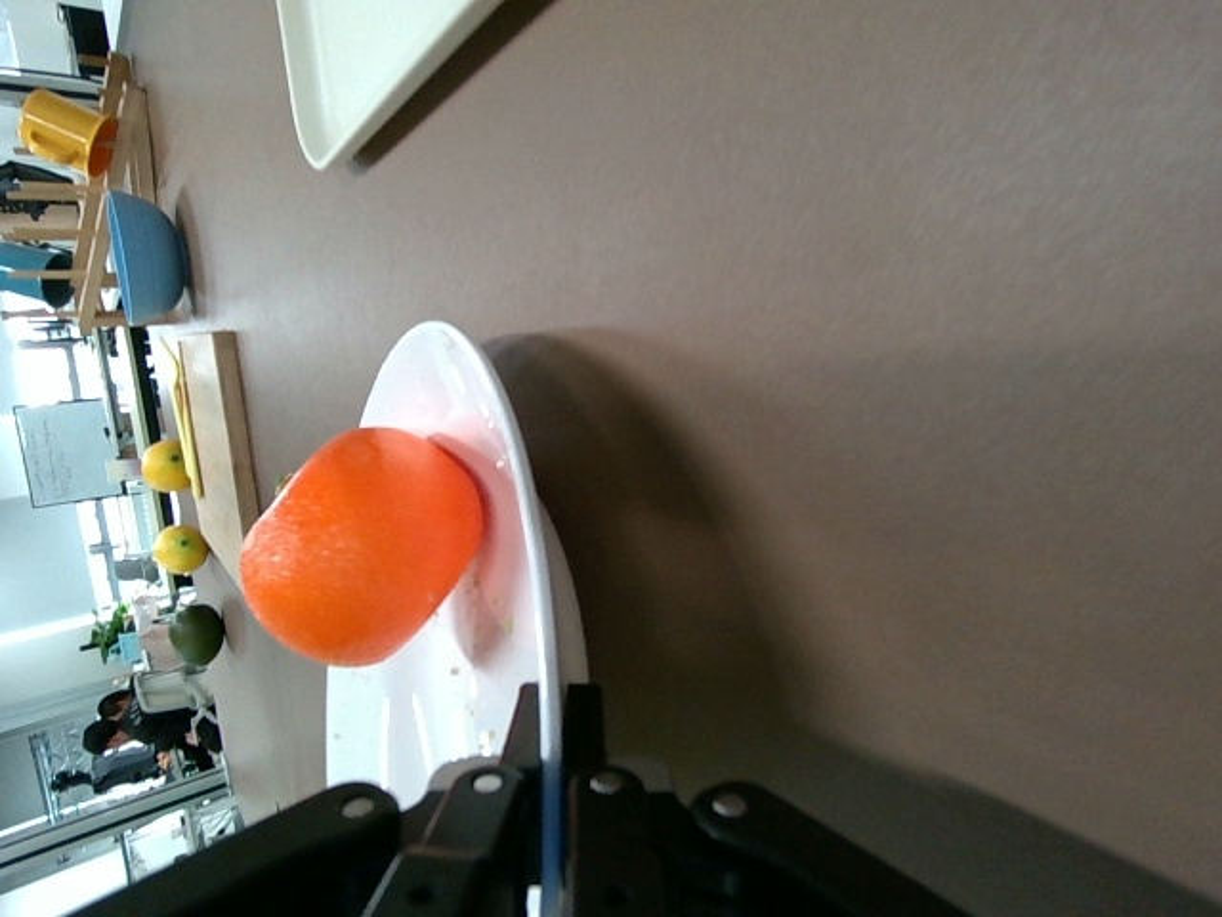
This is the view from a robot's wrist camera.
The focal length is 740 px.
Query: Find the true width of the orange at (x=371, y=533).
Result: about 0.053 m
